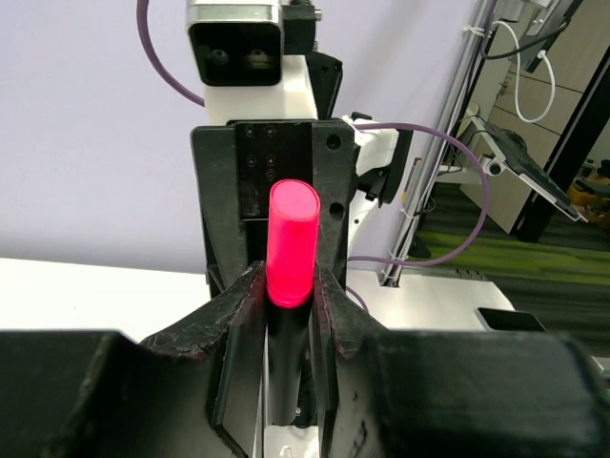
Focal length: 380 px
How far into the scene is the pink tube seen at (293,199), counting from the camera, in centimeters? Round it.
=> Around 12 centimeters.
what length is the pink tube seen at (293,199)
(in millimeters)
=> Around 45 millimeters.
